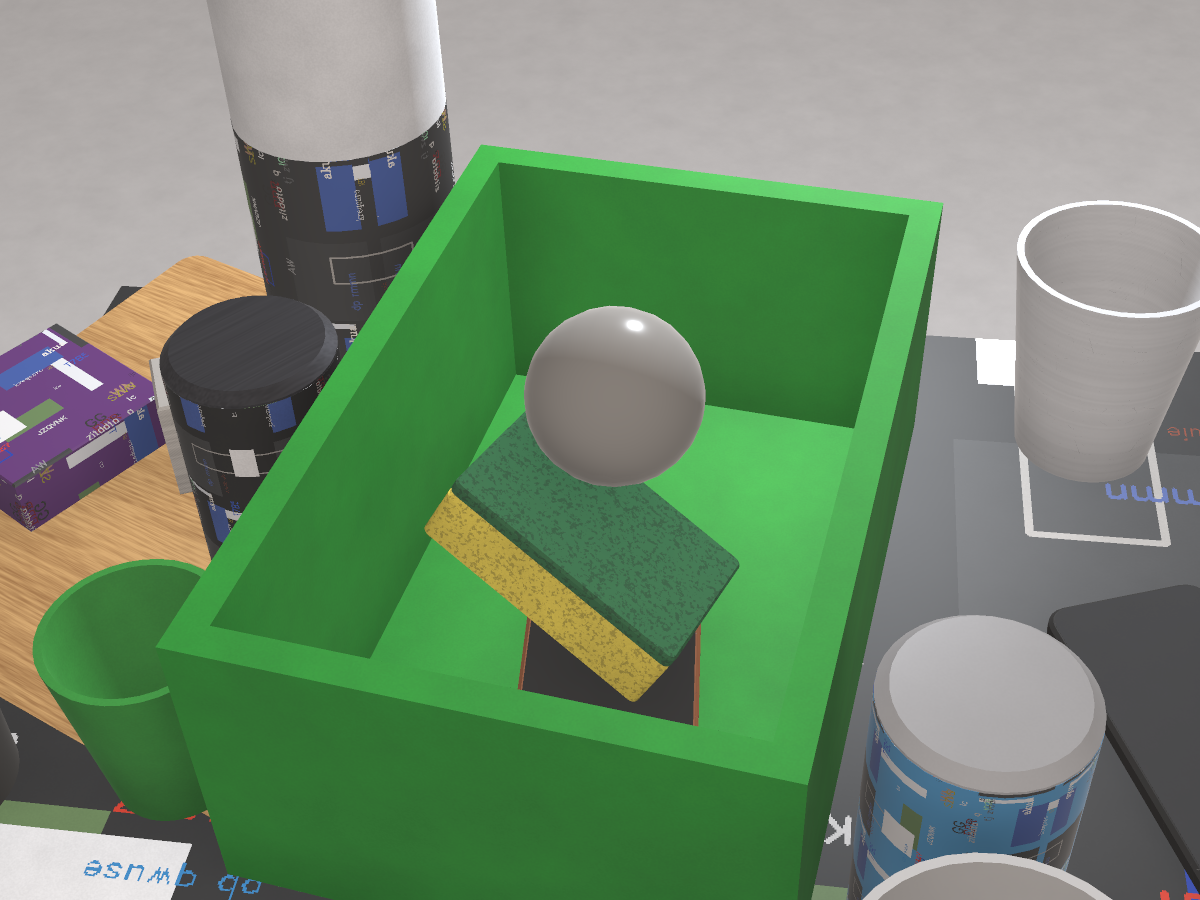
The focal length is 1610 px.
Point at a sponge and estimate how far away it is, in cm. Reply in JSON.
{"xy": [584, 558], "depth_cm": 58.4}
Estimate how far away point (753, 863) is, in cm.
47.5
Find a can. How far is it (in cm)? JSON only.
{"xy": [975, 748], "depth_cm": 44.8}
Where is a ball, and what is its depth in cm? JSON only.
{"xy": [614, 396], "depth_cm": 56.2}
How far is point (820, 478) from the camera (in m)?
0.71
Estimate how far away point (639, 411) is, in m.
0.56
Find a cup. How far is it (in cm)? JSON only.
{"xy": [1096, 356], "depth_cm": 65.0}
